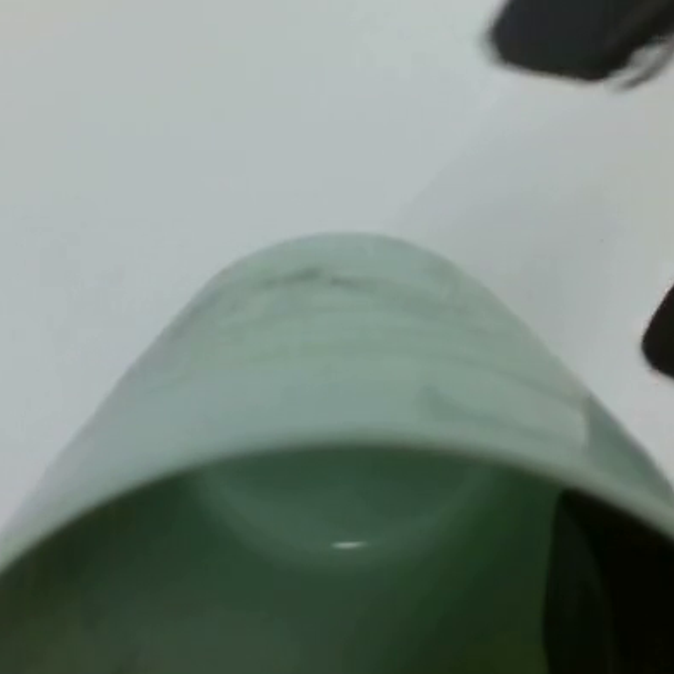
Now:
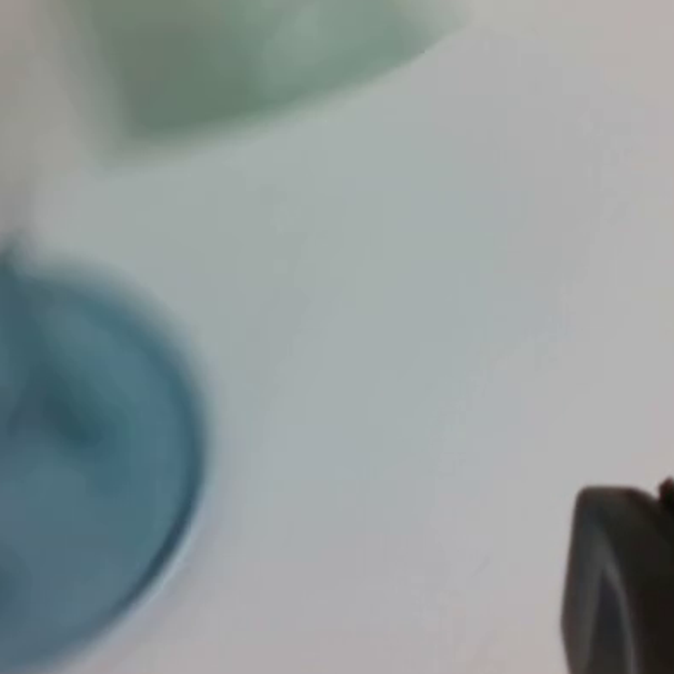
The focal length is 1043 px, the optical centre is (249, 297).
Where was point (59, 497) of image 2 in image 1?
out of view
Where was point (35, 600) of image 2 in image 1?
out of view
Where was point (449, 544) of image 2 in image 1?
out of view
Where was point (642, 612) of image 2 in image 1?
on the gripper
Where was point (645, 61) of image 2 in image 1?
out of view
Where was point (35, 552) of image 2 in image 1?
out of view
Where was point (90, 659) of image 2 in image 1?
out of view
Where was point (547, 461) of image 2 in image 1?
out of view
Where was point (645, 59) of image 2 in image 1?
out of view
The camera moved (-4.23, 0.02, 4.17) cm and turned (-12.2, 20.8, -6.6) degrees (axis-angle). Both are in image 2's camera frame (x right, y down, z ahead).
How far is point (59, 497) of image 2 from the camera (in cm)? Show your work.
Match in image 1: out of view, so can't triangulate
Depth ≈ 36.9 cm
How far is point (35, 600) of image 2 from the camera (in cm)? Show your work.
Match in image 1: out of view, so can't triangulate
Depth ≈ 34.7 cm
